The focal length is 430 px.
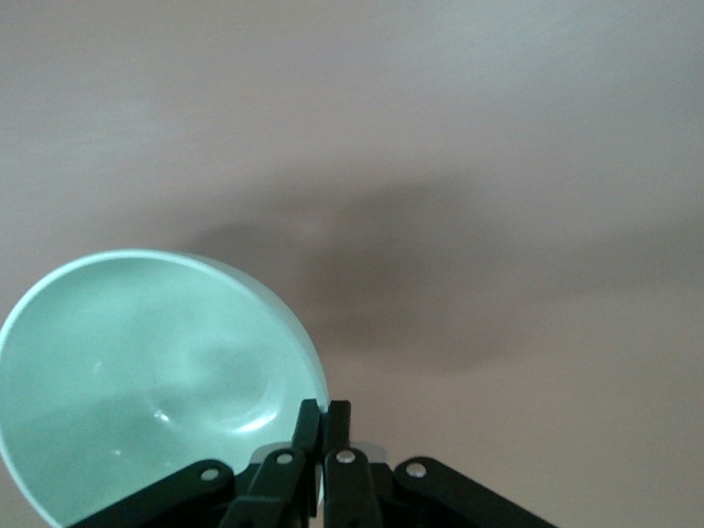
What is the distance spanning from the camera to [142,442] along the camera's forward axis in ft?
0.62

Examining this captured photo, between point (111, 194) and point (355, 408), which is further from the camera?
point (355, 408)

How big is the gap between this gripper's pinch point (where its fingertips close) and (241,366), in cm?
5.4

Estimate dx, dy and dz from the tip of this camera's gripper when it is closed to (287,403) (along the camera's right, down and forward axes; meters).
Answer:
(-0.019, 0.002, 0.028)

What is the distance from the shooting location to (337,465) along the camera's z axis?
11.2cm

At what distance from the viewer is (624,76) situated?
0.746 ft

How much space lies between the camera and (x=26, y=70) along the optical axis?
26.2 centimetres

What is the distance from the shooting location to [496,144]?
0.25 metres

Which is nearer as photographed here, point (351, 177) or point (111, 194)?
point (351, 177)

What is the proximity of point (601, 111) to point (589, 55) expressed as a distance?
0.03 m

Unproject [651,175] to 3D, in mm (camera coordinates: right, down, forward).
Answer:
(170, -52, 241)

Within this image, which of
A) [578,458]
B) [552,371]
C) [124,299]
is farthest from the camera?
[578,458]

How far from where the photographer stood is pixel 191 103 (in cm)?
25.8

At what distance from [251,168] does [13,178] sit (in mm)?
169

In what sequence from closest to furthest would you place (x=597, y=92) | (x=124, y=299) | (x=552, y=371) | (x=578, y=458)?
(x=124, y=299) → (x=597, y=92) → (x=552, y=371) → (x=578, y=458)

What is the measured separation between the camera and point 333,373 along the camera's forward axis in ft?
1.02

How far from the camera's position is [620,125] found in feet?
0.77

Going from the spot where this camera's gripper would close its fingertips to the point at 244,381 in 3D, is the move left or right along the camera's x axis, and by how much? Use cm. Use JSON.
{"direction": "left", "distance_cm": 4.0}

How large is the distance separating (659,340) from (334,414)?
0.24 m

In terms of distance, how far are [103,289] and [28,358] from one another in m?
0.04

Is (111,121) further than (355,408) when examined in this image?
No

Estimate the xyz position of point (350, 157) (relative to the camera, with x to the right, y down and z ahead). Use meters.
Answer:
(-0.003, -0.065, 0.258)

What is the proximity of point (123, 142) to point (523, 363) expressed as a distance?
303mm

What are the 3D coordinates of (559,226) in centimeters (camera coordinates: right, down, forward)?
(12.4, -2.4, 25.7)

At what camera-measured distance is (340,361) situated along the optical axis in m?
0.31

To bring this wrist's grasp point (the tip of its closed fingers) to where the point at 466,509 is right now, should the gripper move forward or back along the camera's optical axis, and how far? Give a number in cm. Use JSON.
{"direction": "back", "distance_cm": 7.0}

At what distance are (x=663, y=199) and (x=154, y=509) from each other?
285mm
